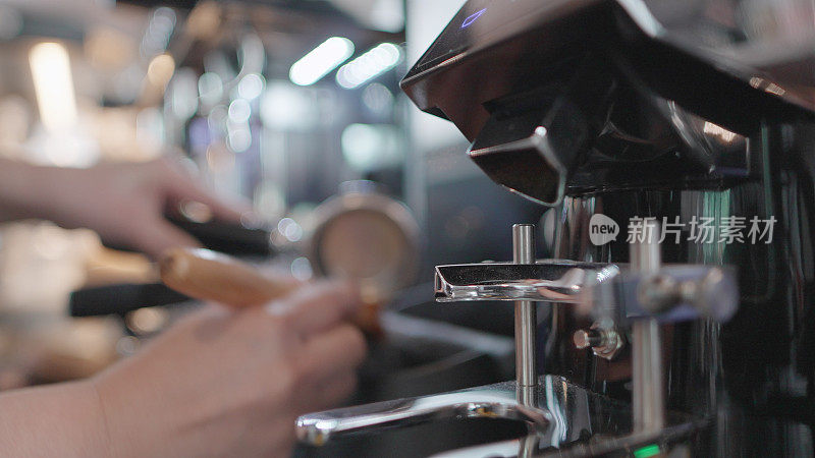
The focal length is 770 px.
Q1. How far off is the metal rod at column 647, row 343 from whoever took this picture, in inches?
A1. Around 10.0 inches.

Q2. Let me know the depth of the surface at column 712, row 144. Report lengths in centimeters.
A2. Around 28.7 centimeters.

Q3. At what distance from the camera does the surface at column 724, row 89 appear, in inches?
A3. Around 10.8 inches.

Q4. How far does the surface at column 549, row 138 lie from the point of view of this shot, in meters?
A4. Around 0.261 meters.

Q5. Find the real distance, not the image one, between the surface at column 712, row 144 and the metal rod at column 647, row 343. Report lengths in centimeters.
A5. Around 8.4 centimeters.

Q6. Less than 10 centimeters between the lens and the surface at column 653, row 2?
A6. Nope.

